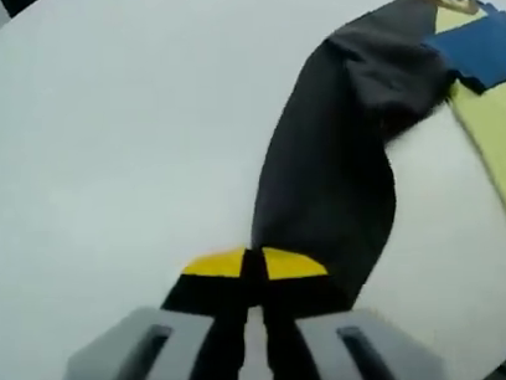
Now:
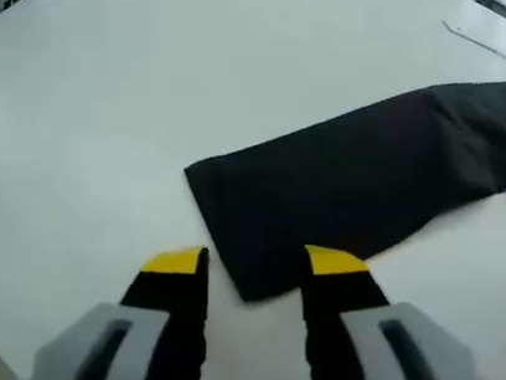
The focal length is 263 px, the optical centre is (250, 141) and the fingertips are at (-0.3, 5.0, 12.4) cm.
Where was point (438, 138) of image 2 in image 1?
[352, 86]
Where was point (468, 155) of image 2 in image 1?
[387, 93]
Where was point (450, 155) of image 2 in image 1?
[368, 102]
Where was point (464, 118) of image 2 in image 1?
[374, 54]
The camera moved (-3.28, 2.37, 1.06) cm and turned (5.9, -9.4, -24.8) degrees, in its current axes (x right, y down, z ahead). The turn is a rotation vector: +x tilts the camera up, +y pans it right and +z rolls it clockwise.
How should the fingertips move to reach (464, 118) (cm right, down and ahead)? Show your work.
In image 1: (374, 54)
Lens distortion: too large to triangulate
Estimated depth ≈ 18.0 cm
Right of the camera ≈ 19.5 cm
Down from the camera ≈ -2.1 cm
Offset = (right, down, depth) - fingertips = (19.5, -2.1, 18.0) - (-0.3, 5.0, 12.4) = (19.8, -7.1, 5.6) cm
Between the fingers? no
